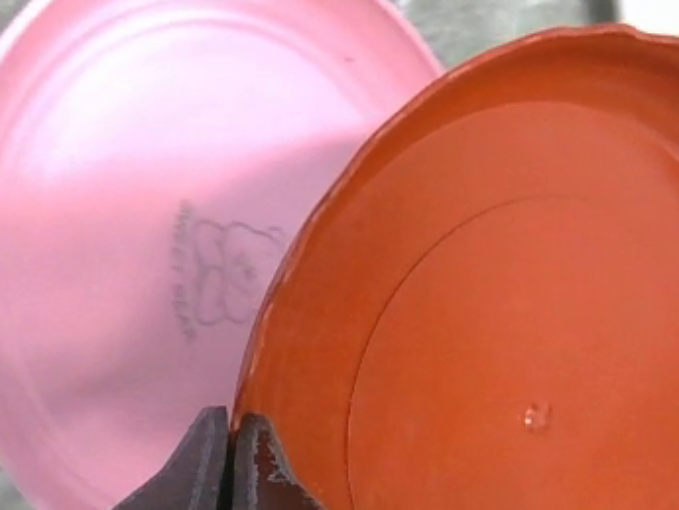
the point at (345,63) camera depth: 28 centimetres
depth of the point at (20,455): 21 centimetres
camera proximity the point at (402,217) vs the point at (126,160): the point at (402,217)
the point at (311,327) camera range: 16 centimetres
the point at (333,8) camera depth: 27 centimetres
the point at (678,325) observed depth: 21 centimetres
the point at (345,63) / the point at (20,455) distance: 17 centimetres
